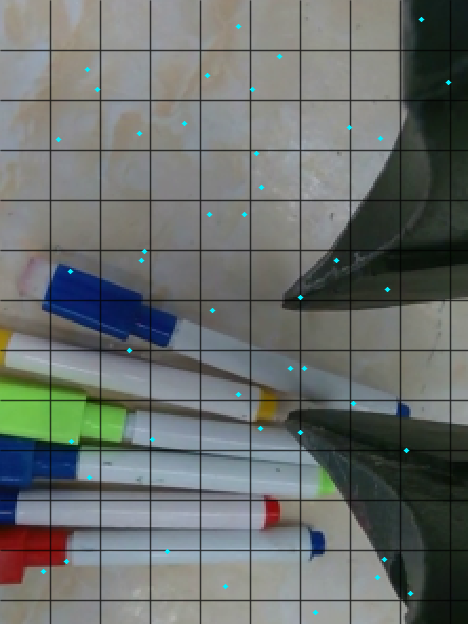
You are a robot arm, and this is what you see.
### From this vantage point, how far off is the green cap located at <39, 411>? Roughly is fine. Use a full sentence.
The camera sees the green cap located at <39, 411> at a depth of 132 millimeters.

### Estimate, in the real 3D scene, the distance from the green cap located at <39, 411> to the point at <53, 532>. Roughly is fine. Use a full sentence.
The 3D distance between the green cap located at <39, 411> and the point at <53, 532> comes to 33 millimeters.

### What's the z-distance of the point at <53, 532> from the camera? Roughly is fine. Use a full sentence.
The point at <53, 532> has a depth from the camera of 136 millimeters.

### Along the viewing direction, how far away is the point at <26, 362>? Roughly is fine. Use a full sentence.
The point at <26, 362> appears at a camera distance of 133 millimeters.

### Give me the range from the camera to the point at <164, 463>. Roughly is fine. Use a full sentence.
Measured from the camera, the point at <164, 463> is 140 millimeters away.

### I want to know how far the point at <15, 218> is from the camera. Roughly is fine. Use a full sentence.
The distance between the lens and the point at <15, 218> is 141 millimeters.

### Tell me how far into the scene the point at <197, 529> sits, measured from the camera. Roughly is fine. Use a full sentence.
The z-distance from the camera to the point at <197, 529> is 145 millimeters.

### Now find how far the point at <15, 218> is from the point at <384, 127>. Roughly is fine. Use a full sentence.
From the point at <384, 127> to the point at <15, 218> it is 109 millimeters.

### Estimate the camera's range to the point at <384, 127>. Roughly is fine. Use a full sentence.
From the lens, the point at <384, 127> is about 162 millimeters away.

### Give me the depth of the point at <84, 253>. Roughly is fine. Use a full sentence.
The point at <84, 253> sits 145 millimeters from the camera.

